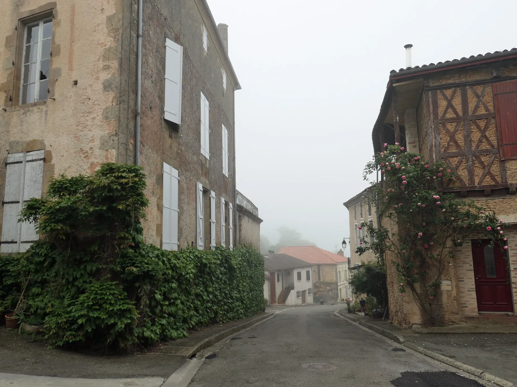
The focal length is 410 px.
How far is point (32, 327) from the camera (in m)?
7.031
